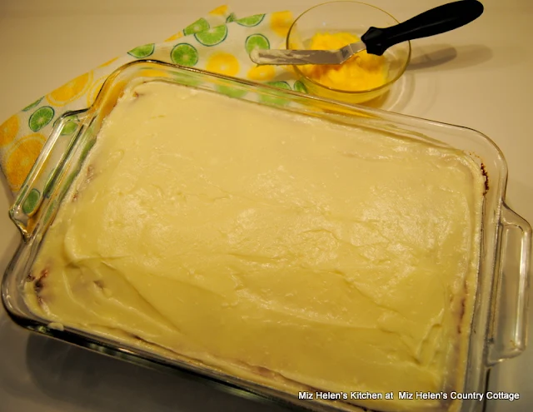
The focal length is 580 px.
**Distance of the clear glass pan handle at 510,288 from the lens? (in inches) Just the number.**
17.3

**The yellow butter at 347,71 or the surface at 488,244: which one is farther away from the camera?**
yellow butter at 347,71

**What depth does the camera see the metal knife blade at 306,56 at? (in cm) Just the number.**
50.5

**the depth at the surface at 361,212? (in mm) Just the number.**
426

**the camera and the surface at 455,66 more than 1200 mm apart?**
no

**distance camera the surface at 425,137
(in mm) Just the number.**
465

